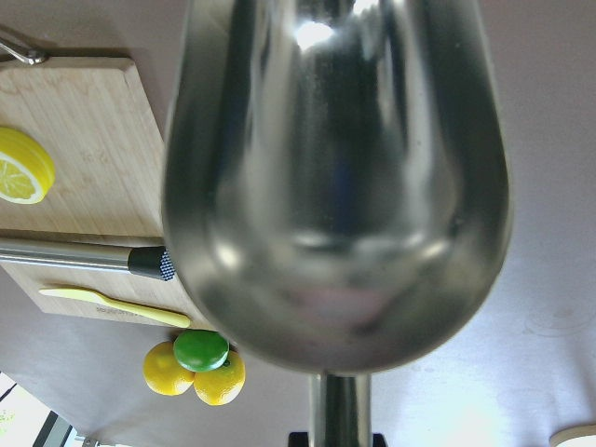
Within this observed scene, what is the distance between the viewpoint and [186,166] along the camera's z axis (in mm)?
110

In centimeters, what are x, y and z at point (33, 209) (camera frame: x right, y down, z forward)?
(-23.9, -1.2, 38.7)

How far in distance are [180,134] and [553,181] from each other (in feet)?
0.92

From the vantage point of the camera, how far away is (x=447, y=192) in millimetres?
120

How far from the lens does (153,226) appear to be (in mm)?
379

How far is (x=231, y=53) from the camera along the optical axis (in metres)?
0.12

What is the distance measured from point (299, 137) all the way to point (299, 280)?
0.04 meters

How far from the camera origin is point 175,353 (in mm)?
512

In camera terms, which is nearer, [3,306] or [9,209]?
[9,209]

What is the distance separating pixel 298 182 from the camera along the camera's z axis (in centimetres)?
10.7

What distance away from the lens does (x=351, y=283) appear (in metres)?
0.10

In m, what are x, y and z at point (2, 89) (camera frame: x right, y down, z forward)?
(-0.204, -0.091, 0.294)

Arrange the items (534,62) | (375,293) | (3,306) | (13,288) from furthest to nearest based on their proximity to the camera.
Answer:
(3,306)
(13,288)
(534,62)
(375,293)

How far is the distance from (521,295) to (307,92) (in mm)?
360

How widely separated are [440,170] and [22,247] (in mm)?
414

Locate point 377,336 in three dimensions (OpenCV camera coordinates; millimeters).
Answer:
(18, 27, 101)

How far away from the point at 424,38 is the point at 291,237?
0.08 m

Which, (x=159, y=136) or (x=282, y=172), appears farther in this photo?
(x=159, y=136)

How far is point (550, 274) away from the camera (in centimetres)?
36.9

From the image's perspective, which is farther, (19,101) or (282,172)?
(19,101)

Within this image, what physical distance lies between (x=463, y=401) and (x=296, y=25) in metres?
0.59

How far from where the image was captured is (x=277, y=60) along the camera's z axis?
121 millimetres

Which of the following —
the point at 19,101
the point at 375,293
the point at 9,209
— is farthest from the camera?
the point at 9,209
